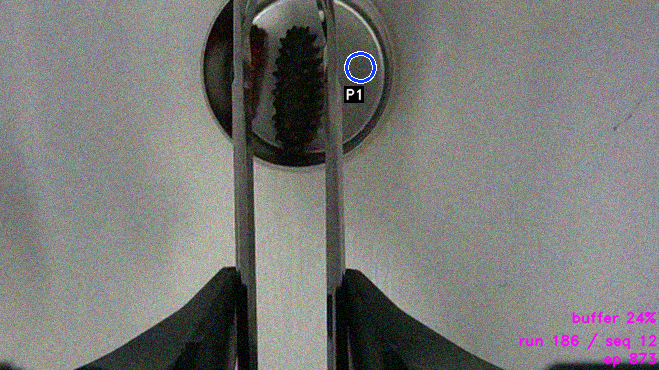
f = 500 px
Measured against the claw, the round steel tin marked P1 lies right.
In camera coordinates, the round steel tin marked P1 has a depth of 321 mm.
